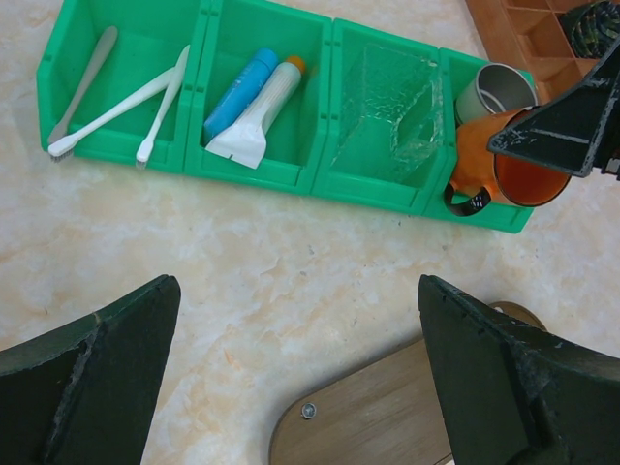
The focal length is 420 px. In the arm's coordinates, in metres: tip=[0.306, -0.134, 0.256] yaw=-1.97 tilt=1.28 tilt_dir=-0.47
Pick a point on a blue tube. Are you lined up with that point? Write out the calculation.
Blue tube: at (242, 92)
Where the gripper would land if lowered straight down: (235, 360)
Error right in the picture ~ -0.012 m
Error up in the picture ~ 0.253 m
Picture right, in the arm's axes = (cos(yaw), sin(yaw)) = (cos(-1.97), sin(-1.97)) = (-0.389, -0.921)
Picture up, in the arm's axes = (-sin(yaw), cos(yaw)) = (0.921, -0.389)
Move = error right * picture right + error up * picture up = -0.012 * (-0.389, -0.921) + 0.253 * (0.921, -0.389) = (0.238, -0.087) m
Target = tip + move = (0.306, -0.134) + (0.238, -0.087) = (0.544, -0.221) m
Length of the move = sqrt(0.238**2 + (-0.087)**2) = 0.253 m
Lined up (within 0.02 m)? 0.253 >= 0.02, so no
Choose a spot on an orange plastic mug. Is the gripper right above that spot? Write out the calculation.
Orange plastic mug: at (496, 178)
Where the gripper would land if lowered straight down: (235, 360)
Error right in the picture ~ 0.208 m
Error up in the picture ~ 0.145 m
Picture right, in the arm's axes = (cos(yaw), sin(yaw)) = (cos(-1.97), sin(-1.97)) = (-0.389, -0.921)
Picture up, in the arm's axes = (-sin(yaw), cos(yaw)) = (0.921, -0.389)
Move = error right * picture right + error up * picture up = 0.208 * (-0.389, -0.921) + 0.145 * (0.921, -0.389) = (0.053, -0.248) m
Target = tip + move = (0.306, -0.134) + (0.053, -0.248) = (0.359, -0.382) m
Length of the move = sqrt(0.053**2 + (-0.248)**2) = 0.254 m
Lined up (within 0.02 m)? 0.254 >= 0.02, so no
